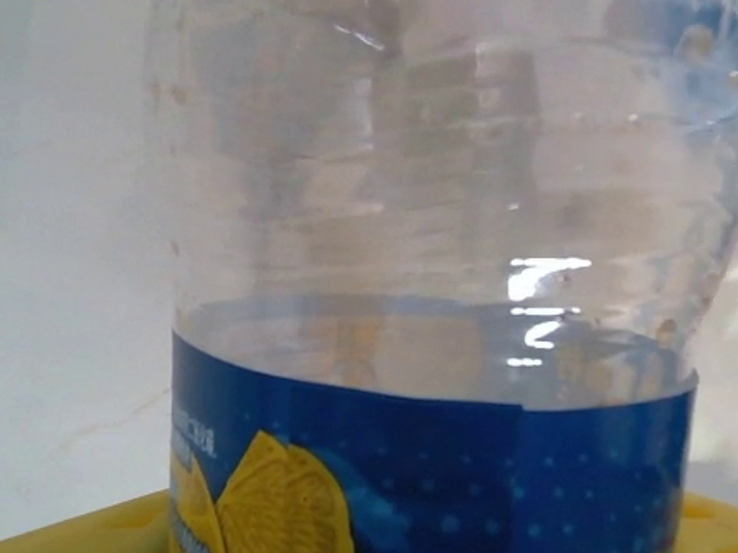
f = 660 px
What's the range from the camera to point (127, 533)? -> Approx. 7.6 centimetres
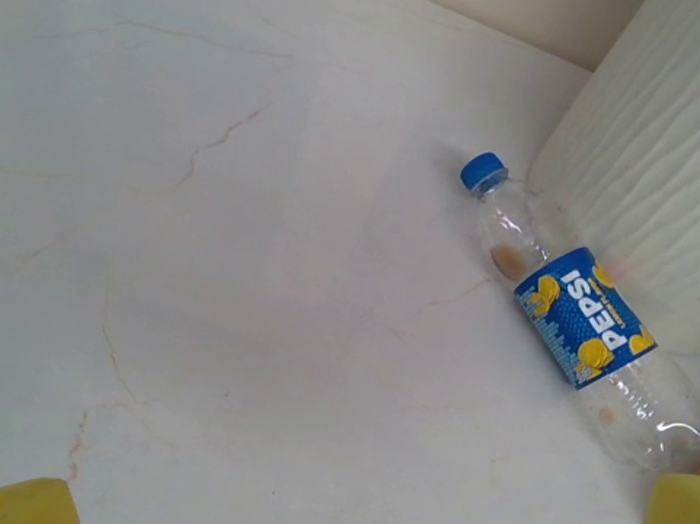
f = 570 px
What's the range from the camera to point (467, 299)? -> Approx. 39.3 centimetres
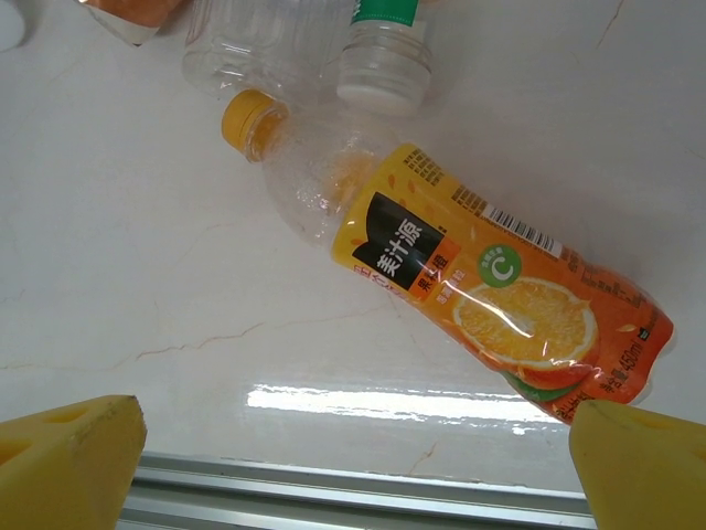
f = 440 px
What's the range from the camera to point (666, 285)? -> Approx. 19.5 centimetres
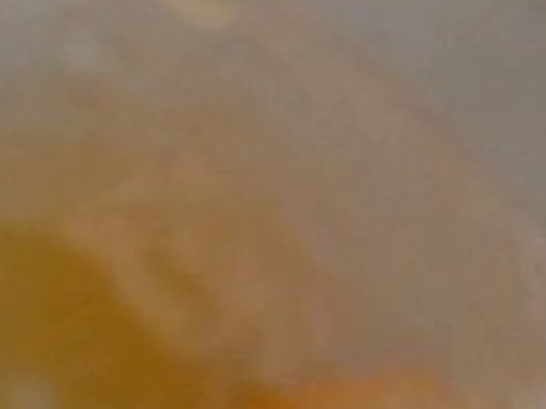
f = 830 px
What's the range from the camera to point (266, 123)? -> Approx. 6.9 centimetres
